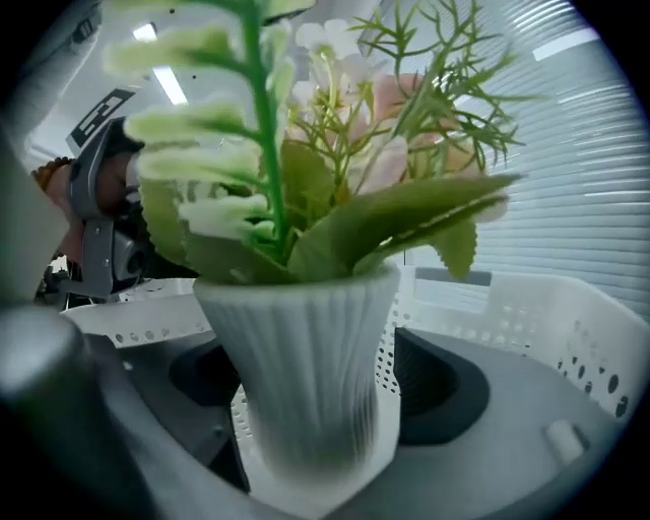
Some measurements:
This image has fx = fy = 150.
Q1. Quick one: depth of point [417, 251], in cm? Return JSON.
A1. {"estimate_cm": 57.9}

